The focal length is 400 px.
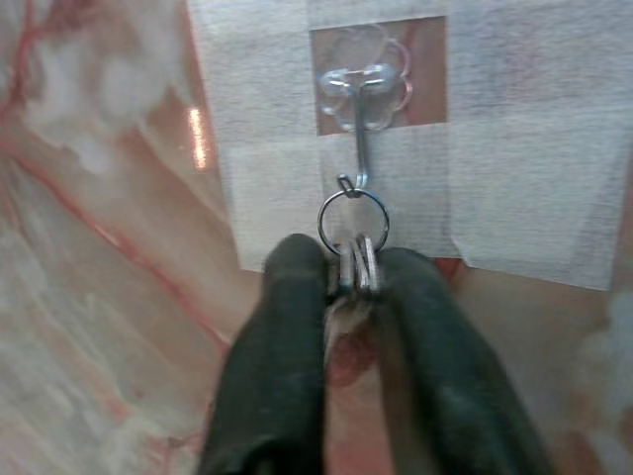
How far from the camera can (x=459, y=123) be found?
8.8 cm

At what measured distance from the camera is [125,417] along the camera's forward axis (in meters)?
0.228

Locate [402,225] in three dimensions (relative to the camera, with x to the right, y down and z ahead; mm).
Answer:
(21, -4, 104)

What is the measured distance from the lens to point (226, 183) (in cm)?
12.1

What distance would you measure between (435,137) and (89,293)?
0.549 feet

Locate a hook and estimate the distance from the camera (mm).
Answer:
[360,94], 94 mm

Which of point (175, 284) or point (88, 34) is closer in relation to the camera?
point (88, 34)

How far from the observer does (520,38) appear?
78 mm

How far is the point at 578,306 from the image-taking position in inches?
3.74

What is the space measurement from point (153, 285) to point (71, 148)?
59 mm

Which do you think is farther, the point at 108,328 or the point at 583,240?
the point at 108,328

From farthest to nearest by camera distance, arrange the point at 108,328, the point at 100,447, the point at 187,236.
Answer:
the point at 100,447
the point at 108,328
the point at 187,236

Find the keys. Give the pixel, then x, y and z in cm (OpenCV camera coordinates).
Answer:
(355,266), at (0.9, 0.7, 10.2)

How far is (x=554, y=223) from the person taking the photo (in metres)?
0.089

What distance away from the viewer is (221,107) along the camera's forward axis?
0.111 meters

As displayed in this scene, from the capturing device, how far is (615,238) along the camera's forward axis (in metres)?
0.085

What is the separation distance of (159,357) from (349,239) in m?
0.120

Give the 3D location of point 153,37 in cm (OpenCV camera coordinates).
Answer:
(-4.5, -5.6, 11.0)

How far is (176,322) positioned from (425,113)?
5.03 inches
